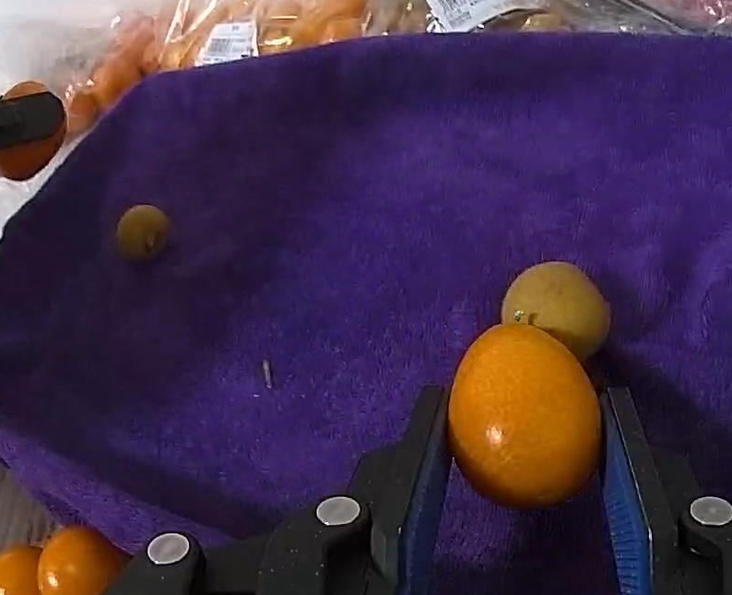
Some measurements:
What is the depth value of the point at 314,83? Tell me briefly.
The depth of the point at 314,83 is 249 mm.
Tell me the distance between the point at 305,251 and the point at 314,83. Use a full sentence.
The straight-line distance between the point at 305,251 and the point at 314,83 is 91 mm.
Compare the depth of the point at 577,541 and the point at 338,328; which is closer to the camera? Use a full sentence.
Between the point at 577,541 and the point at 338,328, the one that comes first in depth is the point at 577,541.
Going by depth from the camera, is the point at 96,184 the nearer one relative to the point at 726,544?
no
